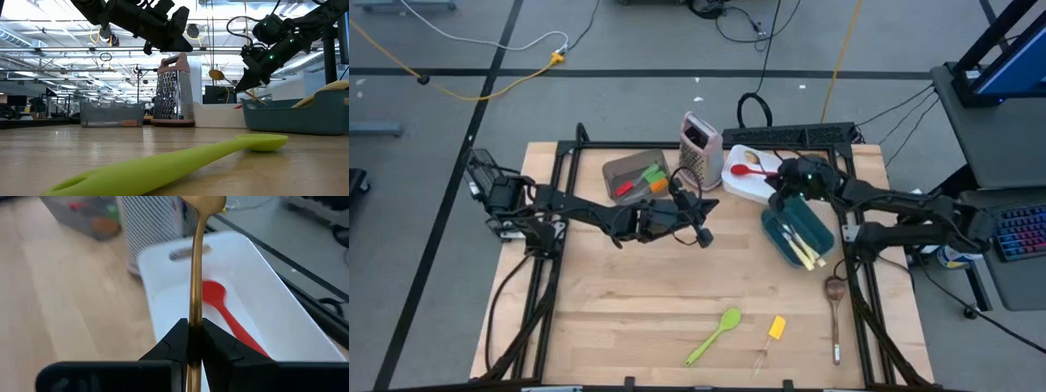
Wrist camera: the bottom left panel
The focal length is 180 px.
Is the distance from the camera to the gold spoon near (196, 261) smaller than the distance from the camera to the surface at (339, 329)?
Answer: Yes
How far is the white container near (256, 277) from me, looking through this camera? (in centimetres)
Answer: About 21.1 centimetres
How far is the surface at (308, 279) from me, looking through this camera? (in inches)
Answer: About 52.5 inches
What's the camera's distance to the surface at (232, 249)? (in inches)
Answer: About 9.2 inches
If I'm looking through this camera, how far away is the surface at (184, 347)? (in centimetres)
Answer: About 6.8 centimetres
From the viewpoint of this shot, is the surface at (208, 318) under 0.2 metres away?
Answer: No
